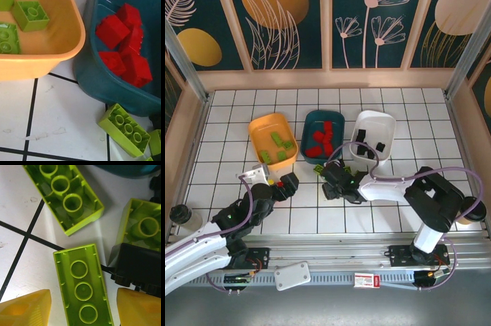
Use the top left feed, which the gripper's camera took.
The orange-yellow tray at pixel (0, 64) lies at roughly 19.9 centimeters from the camera.
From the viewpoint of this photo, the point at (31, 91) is 26.1 centimeters away.
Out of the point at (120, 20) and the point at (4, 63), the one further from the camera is the point at (120, 20).
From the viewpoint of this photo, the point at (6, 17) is 28.8 centimeters away.
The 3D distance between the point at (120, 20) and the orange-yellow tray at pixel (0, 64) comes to 25.9 centimeters.
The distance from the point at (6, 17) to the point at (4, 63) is 11.5 centimeters.
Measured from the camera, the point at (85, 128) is 27.3 centimeters away.
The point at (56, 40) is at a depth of 29.0 centimeters.
